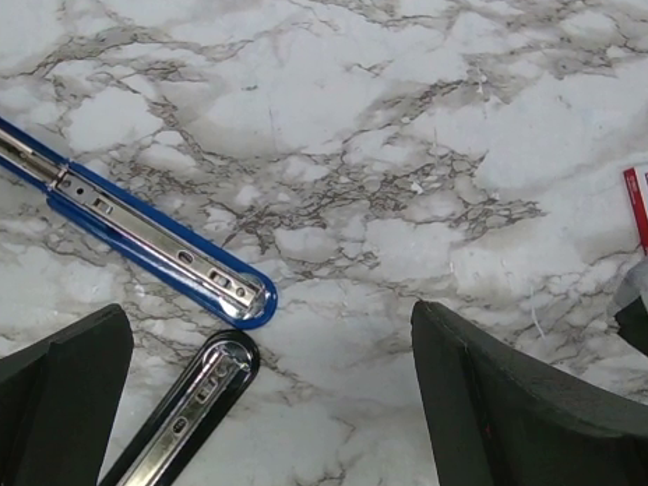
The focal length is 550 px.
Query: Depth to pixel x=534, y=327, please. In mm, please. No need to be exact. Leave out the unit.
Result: 365
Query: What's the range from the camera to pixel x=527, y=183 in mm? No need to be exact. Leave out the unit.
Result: 380
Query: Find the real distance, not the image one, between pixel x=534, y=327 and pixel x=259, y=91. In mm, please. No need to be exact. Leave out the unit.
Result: 238
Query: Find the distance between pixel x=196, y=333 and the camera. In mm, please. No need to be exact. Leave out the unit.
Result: 329
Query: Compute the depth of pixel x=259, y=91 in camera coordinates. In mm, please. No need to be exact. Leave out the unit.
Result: 358
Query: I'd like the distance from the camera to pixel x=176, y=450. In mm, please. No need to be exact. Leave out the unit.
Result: 295
